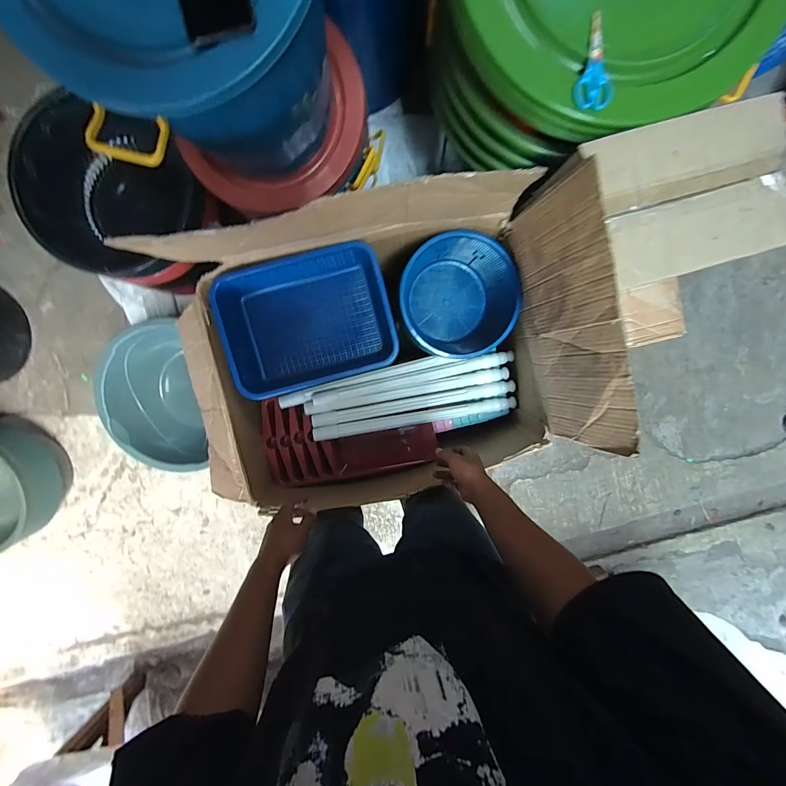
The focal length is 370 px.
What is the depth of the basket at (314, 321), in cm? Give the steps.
Edge pixels: (221, 343), (388, 297)
True size parallel to the image plane ≈ 38.3 cm
Size in pixels = √((388 − 221)² + (343 − 297)²) = 173 px
Depth = focal length × true size / size in pixels = 370 × 38.3 / 173 = 81.9 cm
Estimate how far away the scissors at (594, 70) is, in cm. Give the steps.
Edge pixels: (595, 11), (594, 112)
True size parallel to the image plane ≈ 13.9 cm
Size in pixels = √((595 − 594)² + (112 − 11)²) = 101 px
Depth = focal length × true size / size in pixels = 370 × 13.9 / 101 = 50.9 cm
